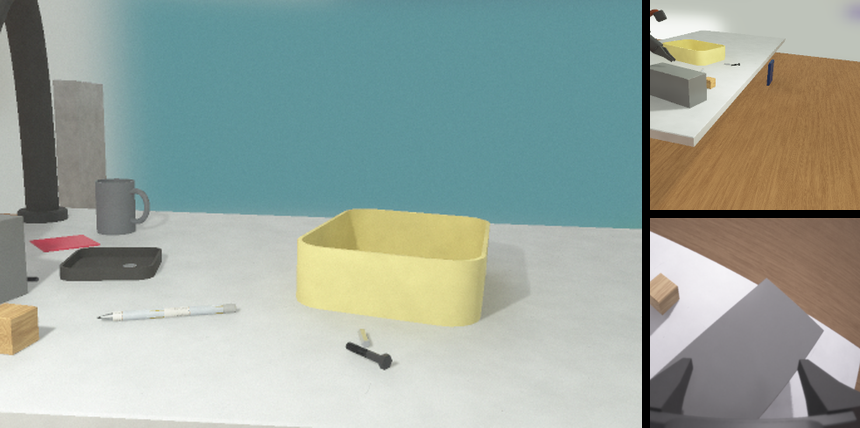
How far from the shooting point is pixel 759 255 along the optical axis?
4.731ft

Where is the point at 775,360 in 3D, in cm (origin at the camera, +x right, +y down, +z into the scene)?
(1.7, 3.2, 15.8)

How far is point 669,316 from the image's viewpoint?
24.3cm

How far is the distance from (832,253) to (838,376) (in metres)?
1.818

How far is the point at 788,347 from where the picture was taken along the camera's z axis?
166mm

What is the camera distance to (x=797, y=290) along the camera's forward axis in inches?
54.97

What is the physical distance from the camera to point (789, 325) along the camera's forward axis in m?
0.176

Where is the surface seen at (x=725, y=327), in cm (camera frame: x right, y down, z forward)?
(-2.5, 0.4, 15.7)

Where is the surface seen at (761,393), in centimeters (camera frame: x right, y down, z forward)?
(0.6, 5.6, 14.3)

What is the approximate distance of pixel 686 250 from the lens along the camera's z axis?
29.8 cm

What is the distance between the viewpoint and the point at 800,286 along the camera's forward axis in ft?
4.669

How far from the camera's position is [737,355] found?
0.494ft

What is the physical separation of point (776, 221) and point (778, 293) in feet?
6.061

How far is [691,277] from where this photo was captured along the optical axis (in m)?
0.277
